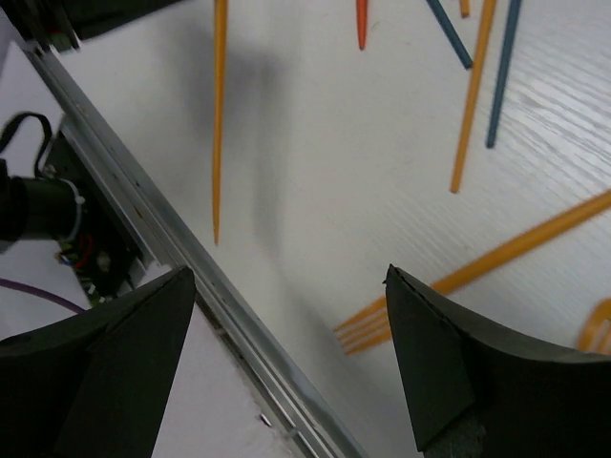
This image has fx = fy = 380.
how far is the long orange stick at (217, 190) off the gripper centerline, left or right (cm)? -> 6.6 cm left.
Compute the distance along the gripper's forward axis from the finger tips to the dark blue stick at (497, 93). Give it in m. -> Roughly 0.096 m.
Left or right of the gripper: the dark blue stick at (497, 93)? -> Right.
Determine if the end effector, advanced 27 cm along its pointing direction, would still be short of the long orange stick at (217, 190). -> Nope.
